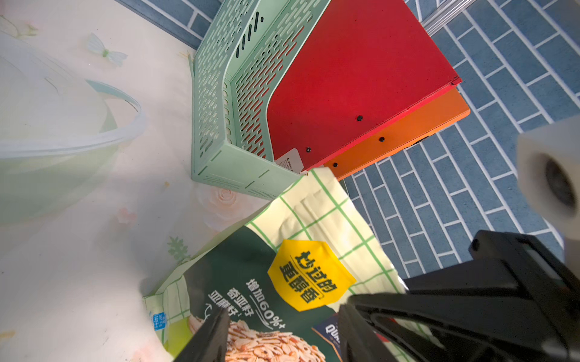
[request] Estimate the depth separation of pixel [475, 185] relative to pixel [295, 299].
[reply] 376 mm.
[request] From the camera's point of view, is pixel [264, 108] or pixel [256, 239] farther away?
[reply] Pixel [264, 108].
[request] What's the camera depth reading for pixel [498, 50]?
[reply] 473 mm.
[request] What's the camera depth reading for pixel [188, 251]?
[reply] 252 mm.
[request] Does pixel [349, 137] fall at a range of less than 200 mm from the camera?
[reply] No.
